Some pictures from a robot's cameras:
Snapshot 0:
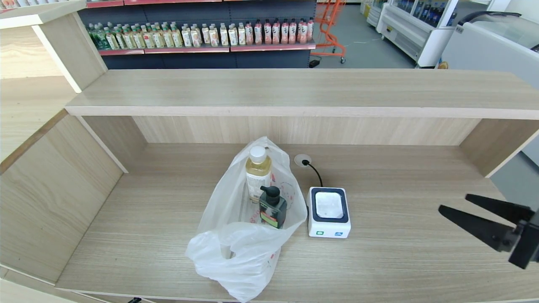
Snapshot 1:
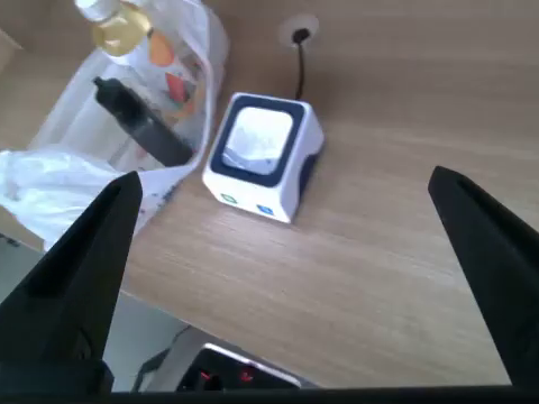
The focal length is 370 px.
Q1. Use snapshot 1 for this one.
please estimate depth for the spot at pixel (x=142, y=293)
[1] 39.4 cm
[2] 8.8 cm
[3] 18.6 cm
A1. [1] 39.4 cm

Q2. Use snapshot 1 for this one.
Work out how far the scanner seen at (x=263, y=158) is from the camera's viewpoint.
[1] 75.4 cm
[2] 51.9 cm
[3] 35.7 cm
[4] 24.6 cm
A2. [3] 35.7 cm

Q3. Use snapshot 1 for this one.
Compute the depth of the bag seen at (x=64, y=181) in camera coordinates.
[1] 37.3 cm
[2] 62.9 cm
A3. [1] 37.3 cm

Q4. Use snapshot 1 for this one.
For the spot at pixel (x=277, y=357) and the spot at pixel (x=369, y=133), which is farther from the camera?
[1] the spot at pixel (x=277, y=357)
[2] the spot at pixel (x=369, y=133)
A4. [2] the spot at pixel (x=369, y=133)

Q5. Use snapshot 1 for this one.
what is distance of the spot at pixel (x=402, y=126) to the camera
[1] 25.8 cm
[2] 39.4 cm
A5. [2] 39.4 cm

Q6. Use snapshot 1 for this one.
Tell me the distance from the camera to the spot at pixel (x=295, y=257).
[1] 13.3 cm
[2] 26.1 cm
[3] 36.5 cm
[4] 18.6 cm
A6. [3] 36.5 cm

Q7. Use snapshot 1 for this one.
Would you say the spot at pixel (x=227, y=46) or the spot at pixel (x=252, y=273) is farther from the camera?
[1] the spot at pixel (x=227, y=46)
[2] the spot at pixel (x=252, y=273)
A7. [1] the spot at pixel (x=227, y=46)

